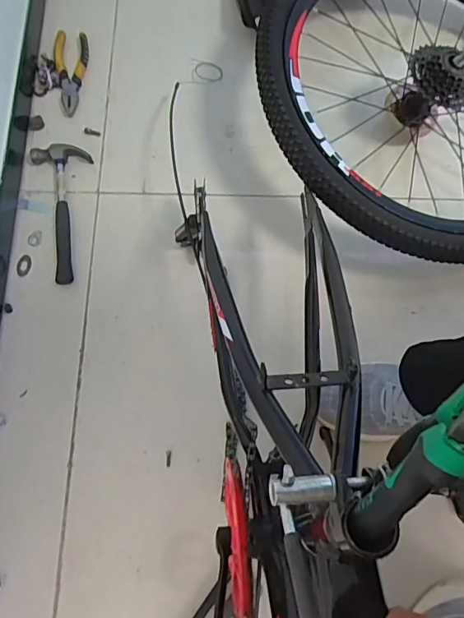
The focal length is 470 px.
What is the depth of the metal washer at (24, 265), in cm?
70.5
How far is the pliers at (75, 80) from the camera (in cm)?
77.2
